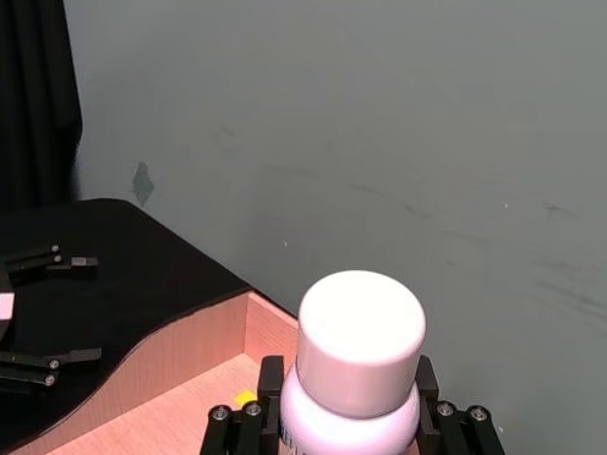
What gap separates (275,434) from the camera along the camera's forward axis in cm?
13.4

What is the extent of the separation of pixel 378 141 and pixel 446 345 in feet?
0.657

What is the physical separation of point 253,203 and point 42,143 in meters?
0.521

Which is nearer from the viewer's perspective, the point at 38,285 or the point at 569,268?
the point at 569,268

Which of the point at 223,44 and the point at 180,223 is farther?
the point at 180,223

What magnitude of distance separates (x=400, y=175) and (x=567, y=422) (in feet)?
0.805

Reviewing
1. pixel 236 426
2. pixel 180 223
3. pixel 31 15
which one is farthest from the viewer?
pixel 31 15

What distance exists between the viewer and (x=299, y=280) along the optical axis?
0.573m

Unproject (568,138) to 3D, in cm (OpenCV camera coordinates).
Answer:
(18.7, -6.3, 33.0)

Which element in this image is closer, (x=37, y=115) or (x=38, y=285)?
(x=38, y=285)

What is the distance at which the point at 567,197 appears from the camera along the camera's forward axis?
0.339m

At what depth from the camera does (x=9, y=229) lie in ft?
2.307

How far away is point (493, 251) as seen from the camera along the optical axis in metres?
0.389

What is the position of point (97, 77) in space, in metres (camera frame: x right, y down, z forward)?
(-0.351, -0.256, 0.828)

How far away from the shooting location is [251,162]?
1.923ft

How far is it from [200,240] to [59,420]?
1.446 ft

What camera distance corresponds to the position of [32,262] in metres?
0.348

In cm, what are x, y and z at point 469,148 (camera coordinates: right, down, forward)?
(13.5, -6.4, 38.5)

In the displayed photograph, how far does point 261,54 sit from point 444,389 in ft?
1.310

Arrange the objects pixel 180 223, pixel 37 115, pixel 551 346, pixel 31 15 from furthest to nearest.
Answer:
pixel 37 115
pixel 31 15
pixel 180 223
pixel 551 346

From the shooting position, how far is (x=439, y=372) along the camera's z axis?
0.455 m

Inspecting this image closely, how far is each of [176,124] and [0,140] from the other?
40.9 cm

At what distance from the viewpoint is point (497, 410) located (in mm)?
419
